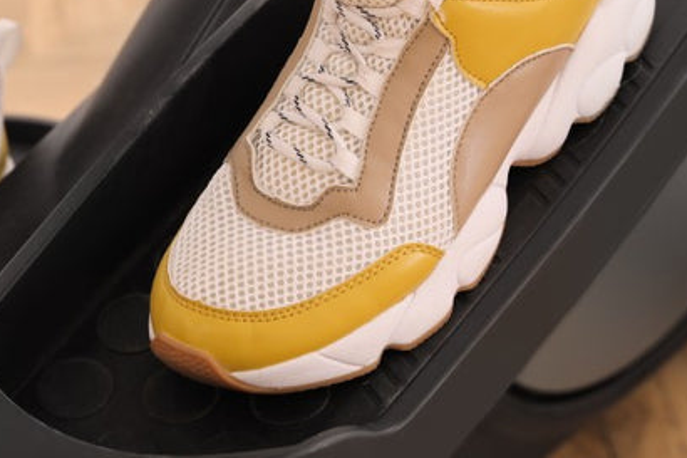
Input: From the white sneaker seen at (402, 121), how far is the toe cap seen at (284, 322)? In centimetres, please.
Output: 8.9 cm
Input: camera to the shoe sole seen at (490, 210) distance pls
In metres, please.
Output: 0.987 m
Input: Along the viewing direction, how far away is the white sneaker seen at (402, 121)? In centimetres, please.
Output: 97.5 cm
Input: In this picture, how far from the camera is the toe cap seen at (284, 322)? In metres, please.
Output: 0.951 m
